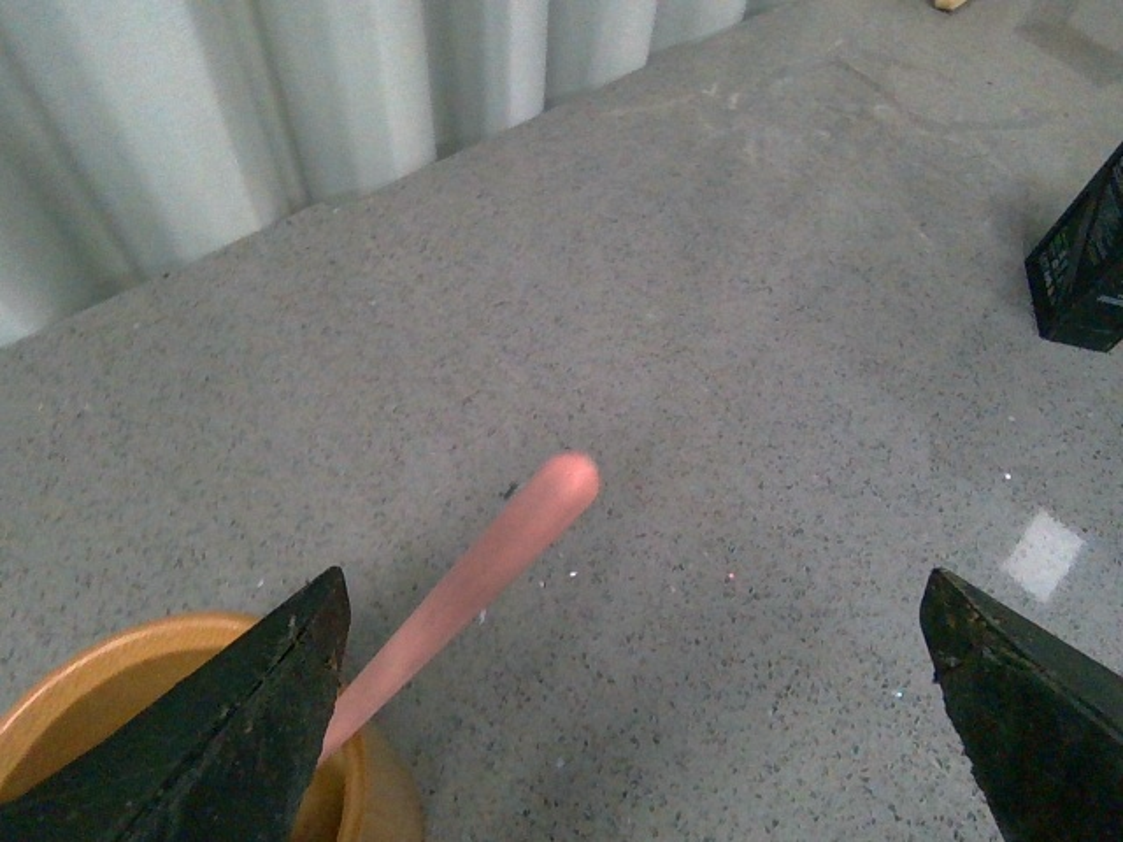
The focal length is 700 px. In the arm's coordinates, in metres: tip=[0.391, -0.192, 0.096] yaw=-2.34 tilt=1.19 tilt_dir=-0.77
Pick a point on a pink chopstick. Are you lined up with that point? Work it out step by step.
Pink chopstick: at (476, 588)
Going straight down, the gripper lands at: (569, 822)
Gap right in the image ~ -0.021 m
Gap up in the image ~ 0.005 m
Image right, in the arm's axes = (cos(yaw), sin(yaw)) = (cos(-2.34), sin(-2.34)) = (-0.696, -0.718)
Image up, in the arm's axes = (-sin(yaw), cos(yaw)) = (0.718, -0.696)
Move = gap right * image right + gap up * image up = -0.021 * (-0.696, -0.718) + 0.005 * (0.718, -0.696) = (0.018, 0.012) m
New position = tip + move = (0.391, -0.192) + (0.018, 0.012) = (0.409, -0.180) m
Distance to move = sqrt(0.018**2 + 0.012**2) = 0.022 m
Lined up (within 0.02 m)? 0.022 >= 0.02, so no
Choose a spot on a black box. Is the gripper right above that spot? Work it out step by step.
Black box: at (1080, 264)
Going straight down, the gripper lands at: (569, 822)
Gap right in the image ~ 0.293 m
Gap up in the image ~ 0.284 m
Image right, in the arm's axes = (cos(yaw), sin(yaw)) = (cos(-2.34), sin(-2.34)) = (-0.696, -0.718)
Image up, in the arm's axes = (-sin(yaw), cos(yaw)) = (0.718, -0.696)
Move = gap right * image right + gap up * image up = 0.293 * (-0.696, -0.718) + 0.284 * (0.718, -0.696) = (0.000, -0.408) m
New position = tip + move = (0.391, -0.192) + (0.000, -0.408) = (0.391, -0.600) m
Distance to move = sqrt(0.000**2 + (-0.408)**2) = 0.408 m
Lined up (within 0.02 m)? 0.408 >= 0.02, so no
